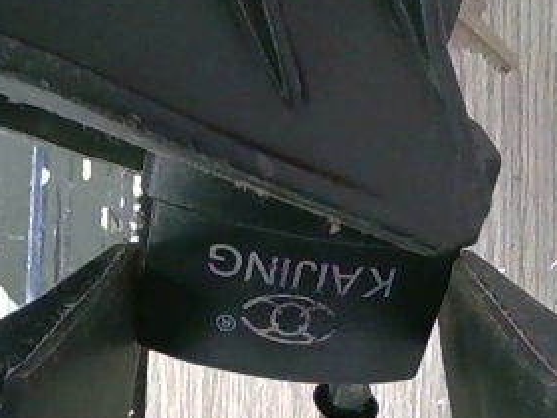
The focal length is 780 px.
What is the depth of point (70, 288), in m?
0.118
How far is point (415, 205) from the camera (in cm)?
10.7
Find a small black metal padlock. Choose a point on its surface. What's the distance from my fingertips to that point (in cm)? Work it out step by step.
Where the fingertips would meet: pixel (291, 264), depth: about 14.9 cm
Small black metal padlock: pixel (262, 290), depth: about 12.6 cm
Forward = object depth - fingertip depth = 12.6 - 14.9 = -2.3 cm
Right of the fingertips: about -0.4 cm
Down from the fingertips: about 0.1 cm
Total distance = sqrt(forward^2 + right^2 + down^2) = sqrt((-2.3)^2 + (-0.4)^2 + 0.1^2) = 2.3 cm
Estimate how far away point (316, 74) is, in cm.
9.8
